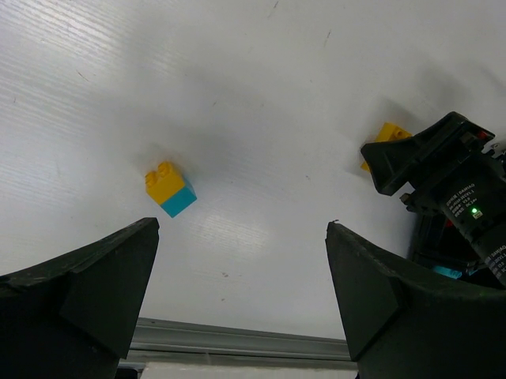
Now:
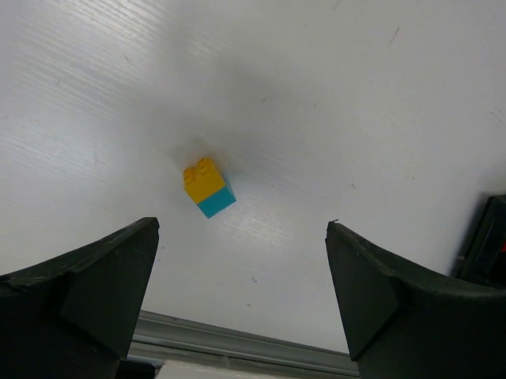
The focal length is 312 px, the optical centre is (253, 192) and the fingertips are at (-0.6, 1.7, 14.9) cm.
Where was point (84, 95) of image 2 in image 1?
[42, 111]
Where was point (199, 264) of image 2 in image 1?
[170, 263]
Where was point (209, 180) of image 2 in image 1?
[170, 181]
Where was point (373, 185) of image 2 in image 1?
[326, 175]
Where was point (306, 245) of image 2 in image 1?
[270, 238]
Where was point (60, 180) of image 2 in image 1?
[24, 194]
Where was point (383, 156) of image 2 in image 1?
[331, 148]
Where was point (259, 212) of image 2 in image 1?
[222, 208]
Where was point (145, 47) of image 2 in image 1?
[97, 63]
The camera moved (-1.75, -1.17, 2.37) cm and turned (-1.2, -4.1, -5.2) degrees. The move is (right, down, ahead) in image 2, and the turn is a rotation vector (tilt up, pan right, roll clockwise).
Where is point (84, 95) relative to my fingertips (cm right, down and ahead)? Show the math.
In image 1: (42, 111)
Lens distortion: small
Without the rotation = (42, 111) rotated by (1.2, 4.1, 5.2) degrees = (80, 90)
Disparity in y = 90 - 95 = -5 px, too small to triangulate
Estimated depth: about 24.7 cm
Right of the camera = (x - centre x) * depth / focal length = (84 - 253) * 24.7 / 312 = -13.4 cm
Down from the camera = (y - centre y) * depth / focal length = (95 - 192) * 24.7 / 312 = -7.7 cm
Offset = (right, down, depth) - fingertips = (-13.4, -7.7, 24.7) - (-0.6, 1.7, 14.9) = (-12.8, -9.4, 9.8) cm
Would the fingertips close on that exact spot? no
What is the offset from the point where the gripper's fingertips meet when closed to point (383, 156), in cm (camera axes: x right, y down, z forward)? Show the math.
In image 1: (331, 148)
Lens distortion: small
Without the rotation = (331, 148) rotated by (1.2, 4.1, 5.2) degrees = (360, 149)
Disparity in x = 360 - 383 = -23 px
Pixels from centre = 360 - 253 = 107 px
Depth = (focal length * move right - pixels from centre * move ahead) / disparity = (312 * (-1.75) - 107 * 2.37) / (-23) = (-546 - 253.59) / (-23) = -799.59 / (-23) = 34.8 cm
Right of the camera = (x - centre x) * depth / focal length = (383 - 253) * 34.8 / 312 = 14.5 cm
Down from the camera = (y - centre y) * depth / focal length = (156 - 192) * 34.8 / 312 = -4.0 cm
Offset = (right, down, depth) - fingertips = (14.5, -4.0, 34.8) - (-0.6, 1.7, 14.9) = (15.1, -5.7, 19.9) cm
Would the fingertips close on that exact spot? no
